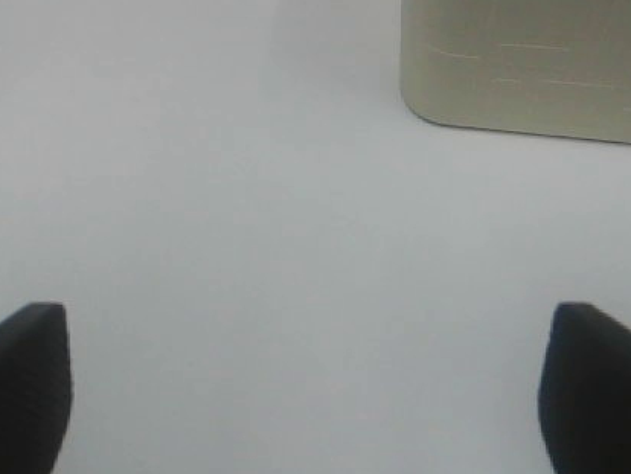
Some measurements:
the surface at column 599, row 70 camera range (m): 0.400
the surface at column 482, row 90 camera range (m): 0.427
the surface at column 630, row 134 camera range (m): 0.444
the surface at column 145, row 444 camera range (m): 0.359
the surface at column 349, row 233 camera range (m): 0.422
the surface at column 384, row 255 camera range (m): 0.415
